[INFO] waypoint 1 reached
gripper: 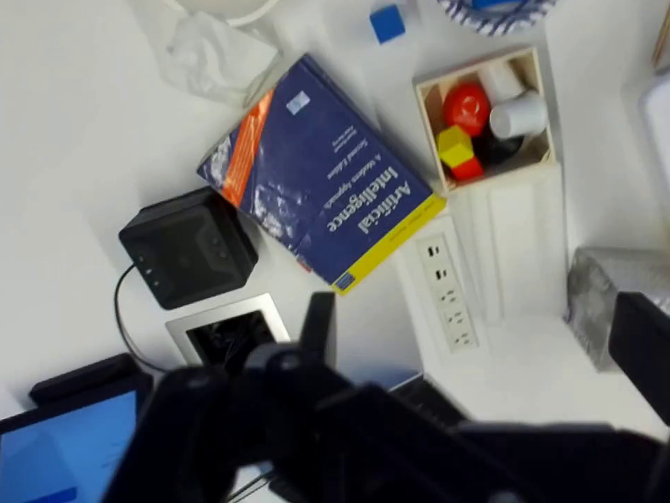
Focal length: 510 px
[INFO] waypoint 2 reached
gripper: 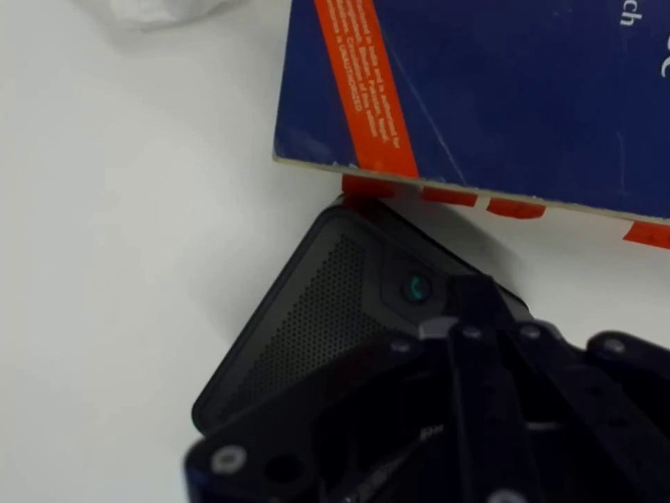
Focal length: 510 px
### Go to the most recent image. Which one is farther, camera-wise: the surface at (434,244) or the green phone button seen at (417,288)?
surface at (434,244)

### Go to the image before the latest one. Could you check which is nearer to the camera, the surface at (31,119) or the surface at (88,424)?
surface at (31,119)

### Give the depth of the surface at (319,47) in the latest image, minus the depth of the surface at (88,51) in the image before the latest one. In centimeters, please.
-39.5

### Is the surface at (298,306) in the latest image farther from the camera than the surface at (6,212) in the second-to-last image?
no

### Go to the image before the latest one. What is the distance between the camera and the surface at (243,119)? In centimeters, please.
60.4

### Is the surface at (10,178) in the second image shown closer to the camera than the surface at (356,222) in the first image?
yes

